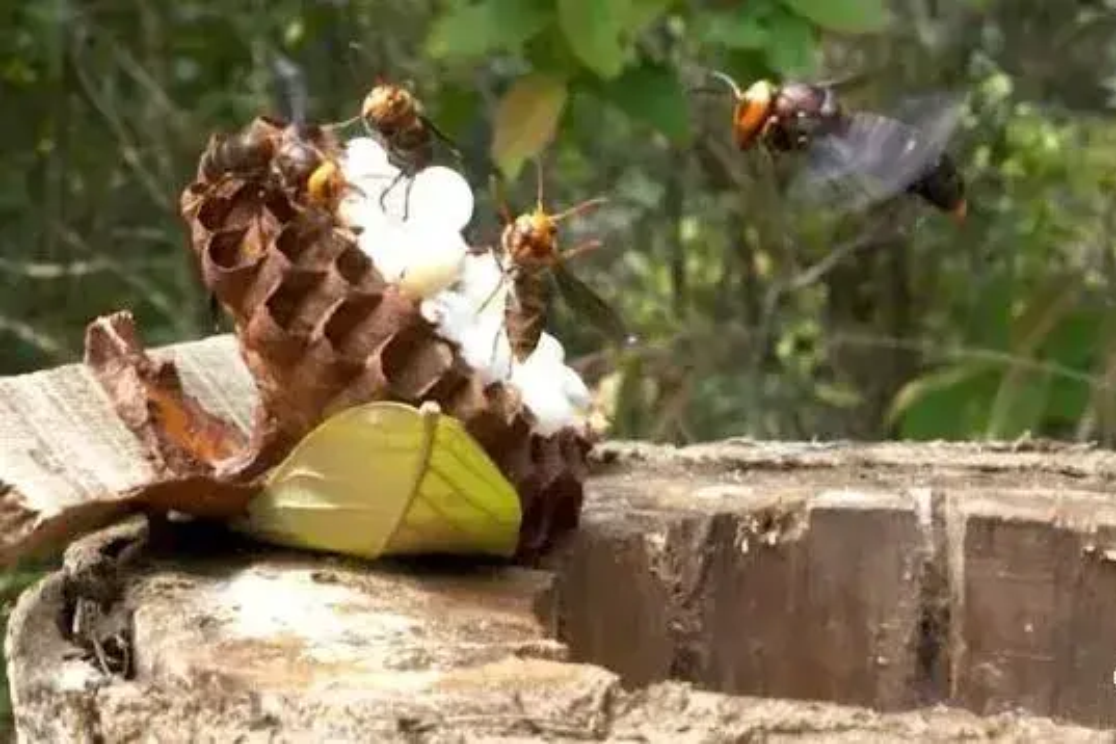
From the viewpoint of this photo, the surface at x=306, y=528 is 47.2 centimetres away.
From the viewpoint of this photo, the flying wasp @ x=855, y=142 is 56.4 centimetres away.
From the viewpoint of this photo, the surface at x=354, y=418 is 46.0 centimetres away.
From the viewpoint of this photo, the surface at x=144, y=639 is 44.8 centimetres away.
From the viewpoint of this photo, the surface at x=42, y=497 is 46.6 centimetres away.
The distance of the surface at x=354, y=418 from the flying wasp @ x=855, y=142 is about 13.4 centimetres.
